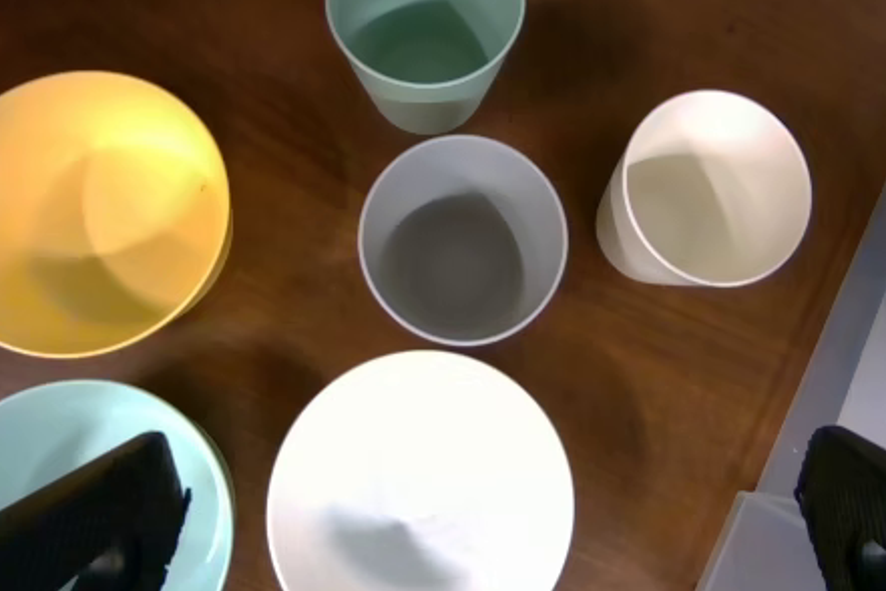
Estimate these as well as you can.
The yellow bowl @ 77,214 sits 29.0cm from the gripper's fingertips.
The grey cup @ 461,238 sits 22.5cm from the gripper's fingertips.
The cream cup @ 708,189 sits 25.1cm from the gripper's fingertips.
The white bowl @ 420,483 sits 21.7cm from the gripper's fingertips.
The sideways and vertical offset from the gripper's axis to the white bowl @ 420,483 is 3.5cm left and 15.8cm down.
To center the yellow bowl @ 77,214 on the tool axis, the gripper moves 19.7cm left and 5.3cm down.
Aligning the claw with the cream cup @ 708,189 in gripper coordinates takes 10.2cm right and 4.8cm down.
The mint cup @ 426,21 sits 26.9cm from the gripper's fingertips.
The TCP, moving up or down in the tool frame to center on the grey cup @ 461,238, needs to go 6.9cm down.
